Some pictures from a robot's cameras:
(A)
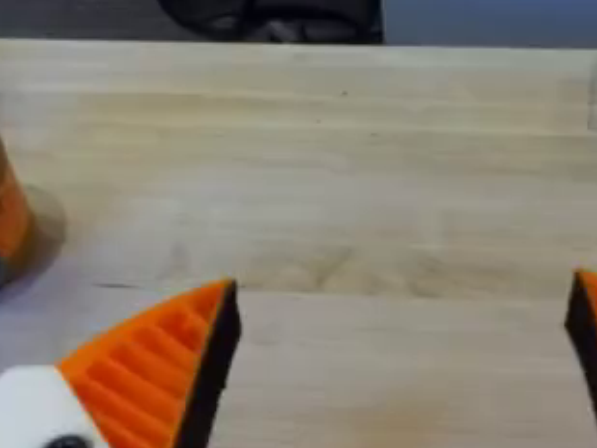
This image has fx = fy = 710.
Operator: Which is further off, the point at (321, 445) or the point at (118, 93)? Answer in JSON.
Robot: {"result": "point at (118, 93)"}
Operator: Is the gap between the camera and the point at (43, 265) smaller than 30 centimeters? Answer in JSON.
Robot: {"result": false}
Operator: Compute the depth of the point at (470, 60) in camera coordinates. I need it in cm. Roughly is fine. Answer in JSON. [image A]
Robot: {"result_cm": 68}
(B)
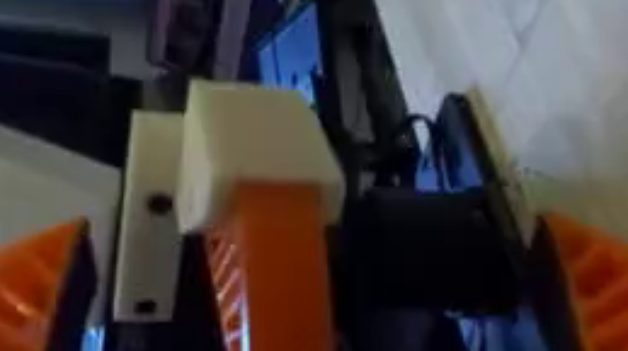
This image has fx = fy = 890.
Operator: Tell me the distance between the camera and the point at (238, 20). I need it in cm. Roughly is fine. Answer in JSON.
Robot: {"result_cm": 192}
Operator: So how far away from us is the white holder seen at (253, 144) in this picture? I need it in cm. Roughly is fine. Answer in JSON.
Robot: {"result_cm": 22}
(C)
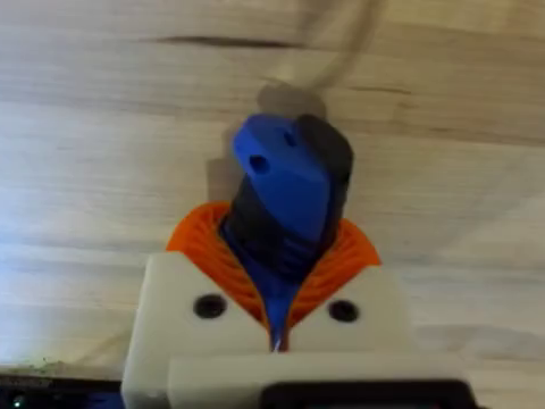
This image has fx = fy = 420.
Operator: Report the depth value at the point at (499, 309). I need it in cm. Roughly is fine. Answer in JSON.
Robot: {"result_cm": 28}
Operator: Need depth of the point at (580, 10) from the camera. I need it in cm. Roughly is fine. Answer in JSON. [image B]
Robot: {"result_cm": 40}
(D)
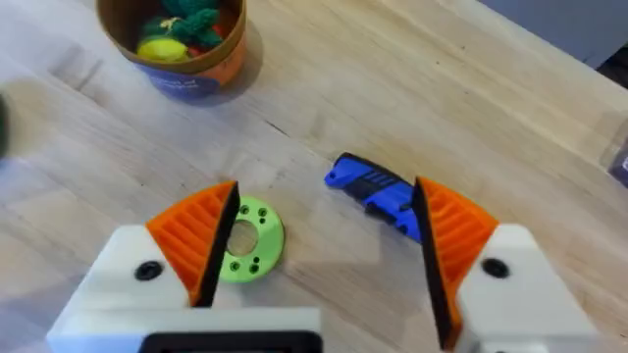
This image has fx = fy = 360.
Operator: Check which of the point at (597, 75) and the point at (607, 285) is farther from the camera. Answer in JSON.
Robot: {"result": "point at (597, 75)"}
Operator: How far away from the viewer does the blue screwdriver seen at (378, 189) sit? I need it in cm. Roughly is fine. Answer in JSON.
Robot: {"result_cm": 38}
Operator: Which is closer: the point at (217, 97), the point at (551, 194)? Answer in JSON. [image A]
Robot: {"result": "point at (551, 194)"}
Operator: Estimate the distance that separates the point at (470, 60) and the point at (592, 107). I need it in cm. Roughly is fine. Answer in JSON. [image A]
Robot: {"result_cm": 13}
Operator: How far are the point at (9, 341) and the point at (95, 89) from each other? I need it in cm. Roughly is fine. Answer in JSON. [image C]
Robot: {"result_cm": 22}
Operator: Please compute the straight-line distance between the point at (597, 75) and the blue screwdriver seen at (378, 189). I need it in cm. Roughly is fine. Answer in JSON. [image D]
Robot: {"result_cm": 37}
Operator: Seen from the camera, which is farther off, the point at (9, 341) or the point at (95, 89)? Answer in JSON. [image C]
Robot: {"result": "point at (9, 341)"}
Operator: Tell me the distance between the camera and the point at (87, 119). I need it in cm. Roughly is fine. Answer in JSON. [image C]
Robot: {"result_cm": 18}
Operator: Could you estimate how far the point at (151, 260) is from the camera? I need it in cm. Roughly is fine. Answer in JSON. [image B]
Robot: {"result_cm": 27}
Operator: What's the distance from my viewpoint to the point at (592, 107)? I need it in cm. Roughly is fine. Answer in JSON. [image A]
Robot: {"result_cm": 62}
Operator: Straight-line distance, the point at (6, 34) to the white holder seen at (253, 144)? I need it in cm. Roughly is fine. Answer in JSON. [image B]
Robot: {"result_cm": 332}
